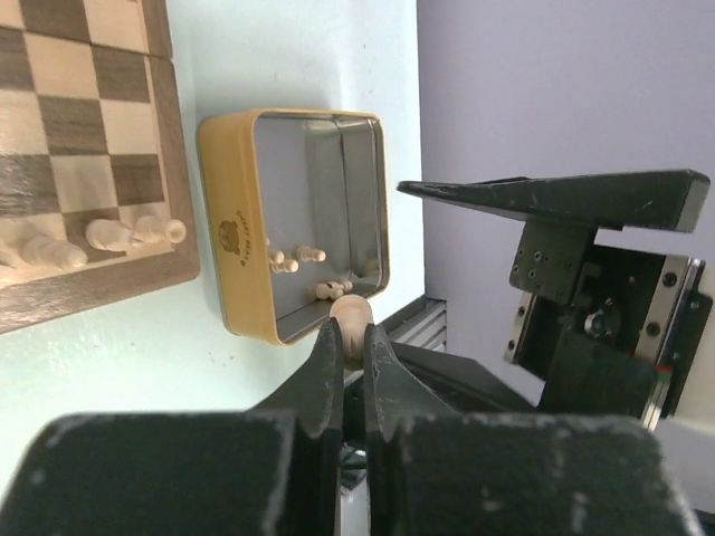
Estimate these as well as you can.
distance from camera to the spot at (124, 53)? 9.8in
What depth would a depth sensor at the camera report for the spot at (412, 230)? 25.4in
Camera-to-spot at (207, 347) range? 13.7in
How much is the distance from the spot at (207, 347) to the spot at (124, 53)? 8.4in
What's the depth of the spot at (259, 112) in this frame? 11.8in
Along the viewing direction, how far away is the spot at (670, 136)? 21.5in
